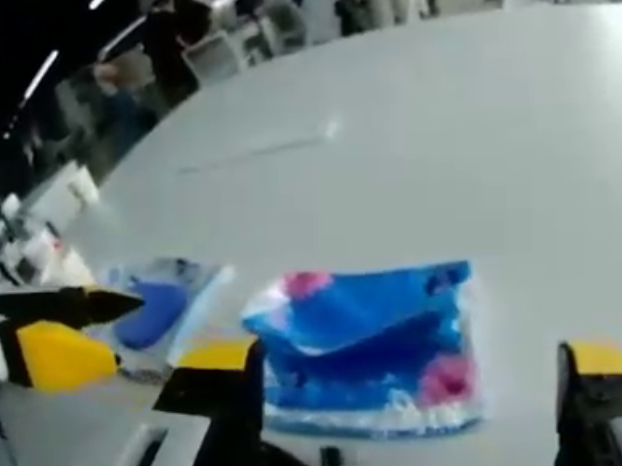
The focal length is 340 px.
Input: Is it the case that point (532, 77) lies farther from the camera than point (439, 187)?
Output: yes
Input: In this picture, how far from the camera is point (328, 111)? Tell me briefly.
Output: Depth: 18.7 inches.
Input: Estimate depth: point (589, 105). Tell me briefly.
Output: 9.9 inches or so.
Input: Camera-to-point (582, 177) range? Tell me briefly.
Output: About 7.9 inches from the camera.
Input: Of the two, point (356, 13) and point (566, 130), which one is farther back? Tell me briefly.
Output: Point (356, 13) is deeper.
